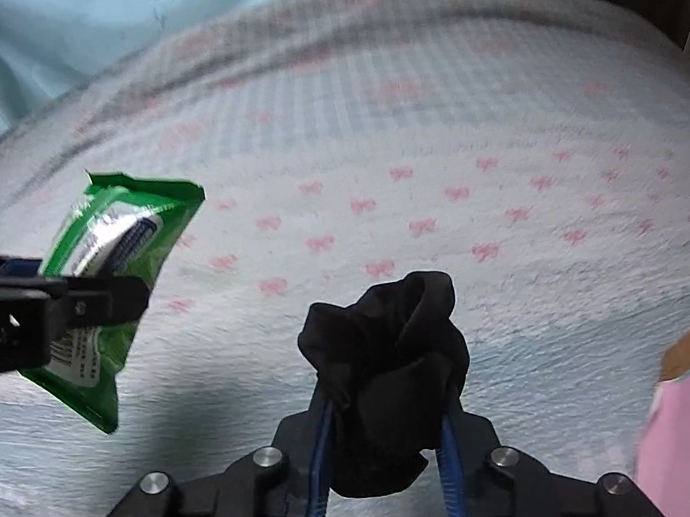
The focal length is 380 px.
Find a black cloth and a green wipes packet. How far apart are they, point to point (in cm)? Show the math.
Black cloth: at (389, 356), depth ≈ 10.8 cm
Green wipes packet: at (126, 223), depth ≈ 12.8 cm
Difference in the image plane ≈ 11.7 cm
Depth difference = 12.8 − 10.8 = 2.0 cm
Distance = √(difference in the image plane² + depth difference²) = √(11.7² + 2.0²) = 11.9 cm
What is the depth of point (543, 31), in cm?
35.7
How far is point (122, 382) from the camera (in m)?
0.168
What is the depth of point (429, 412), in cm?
10.0
